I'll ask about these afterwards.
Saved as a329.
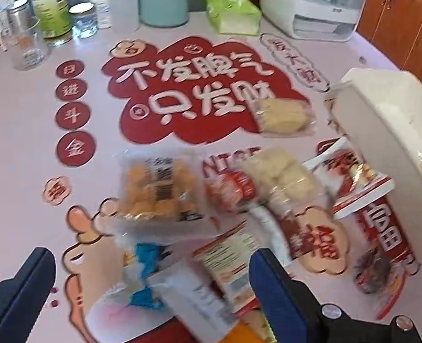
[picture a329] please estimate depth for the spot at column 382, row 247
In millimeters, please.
319
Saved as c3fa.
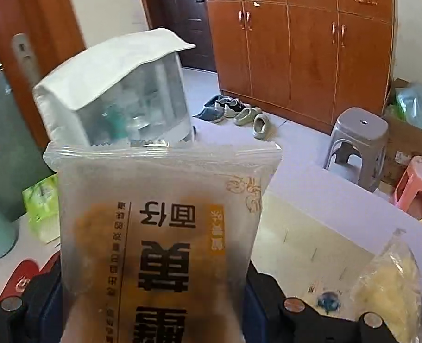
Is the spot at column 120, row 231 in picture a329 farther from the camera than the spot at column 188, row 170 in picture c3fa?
yes
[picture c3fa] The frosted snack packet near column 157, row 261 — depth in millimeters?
91
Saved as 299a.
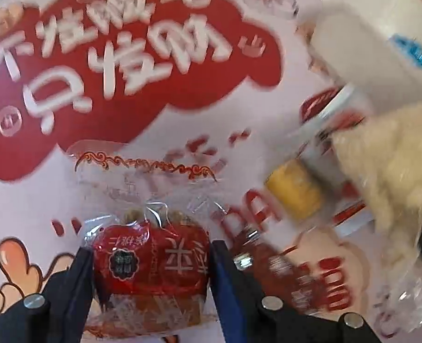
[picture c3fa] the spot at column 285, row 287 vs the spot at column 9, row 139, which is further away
spot at column 9, row 139
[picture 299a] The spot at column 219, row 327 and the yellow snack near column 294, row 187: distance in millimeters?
108
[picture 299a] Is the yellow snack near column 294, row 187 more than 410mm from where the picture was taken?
no
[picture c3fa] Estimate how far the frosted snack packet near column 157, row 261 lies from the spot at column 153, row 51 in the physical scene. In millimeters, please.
471
